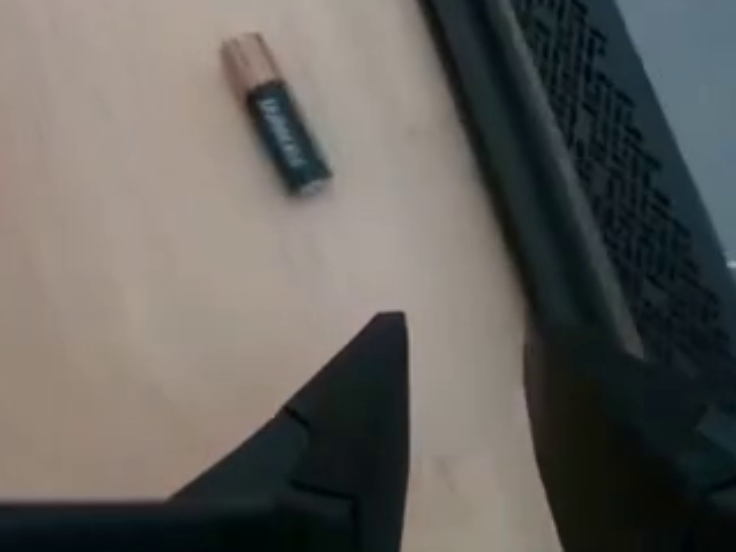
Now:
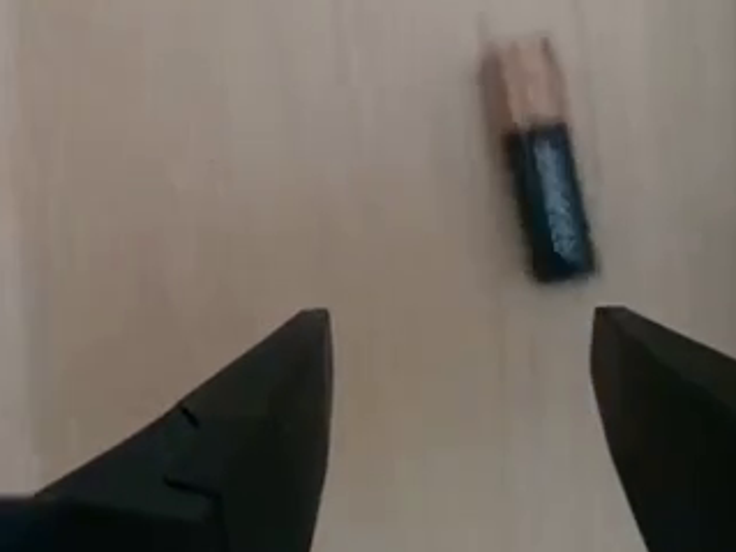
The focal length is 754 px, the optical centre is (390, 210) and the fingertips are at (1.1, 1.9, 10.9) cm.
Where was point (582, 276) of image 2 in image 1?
[323, 182]
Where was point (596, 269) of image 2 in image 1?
[331, 173]
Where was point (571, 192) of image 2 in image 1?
[295, 126]
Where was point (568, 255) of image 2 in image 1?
[303, 168]
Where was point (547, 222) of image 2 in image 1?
[282, 150]
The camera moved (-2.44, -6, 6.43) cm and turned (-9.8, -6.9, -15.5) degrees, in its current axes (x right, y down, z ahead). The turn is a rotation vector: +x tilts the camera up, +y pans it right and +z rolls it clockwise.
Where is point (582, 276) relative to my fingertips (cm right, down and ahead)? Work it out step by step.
In image 1: (323, 182)
Lens distortion: small
With the camera's turn undone = (323, 182) rotated by (9.8, 6.9, 15.5) degrees = (440, 47)
Parallax in y = 47 - 276 = -229 px
Pixels from centre = 47 - 210 = -163 px
Depth = (focal length * move down - pixels from centre * move ahead) / parallax = (754 * (-6) - (-163) * 6.43) / (-229) = (-4524 - (-1048.09)) / (-229) = -3475.91 / (-229) = 15.2 cm
Right of the camera = (x - centre x) * depth / focal length = (582 - 390) * 15.2 / 754 = 3.9 cm
Down from the camera = (y - centre y) * depth / focal length = (276 - 210) * 15.2 / 754 = 1.3 cm
From the fingertips = (right, down, depth) - fingertips = (3.9, 1.3, 15.2) - (1.1, 1.9, 10.9) = (2.8, -0.6, 4.3) cm
Between the fingers? no
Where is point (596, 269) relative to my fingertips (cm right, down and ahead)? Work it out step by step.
In image 1: (331, 173)
Lens distortion: small
With the camera's turn undone = (331, 173) rotated by (9.8, 6.9, 15.5) degrees = (451, 40)
Parallax in y = 40 - 269 = -229 px
Pixels from centre = 40 - 210 = -170 px
Depth = (focal length * move down - pixels from centre * move ahead) / parallax = (754 * (-6) - (-170) * 6.43) / (-229) = (-4524 - (-1093.1)) / (-229) = -3430.9 / (-229) = 15.0 cm
Right of the camera = (x - centre x) * depth / focal length = (596 - 390) * 15.0 / 754 = 4.1 cm
Down from the camera = (y - centre y) * depth / focal length = (269 - 210) * 15.0 / 754 = 1.2 cm
From the fingertips = (right, down, depth) - fingertips = (4.1, 1.2, 15.0) - (1.1, 1.9, 10.9) = (3.0, -0.7, 4.1) cm
Between the fingers? no
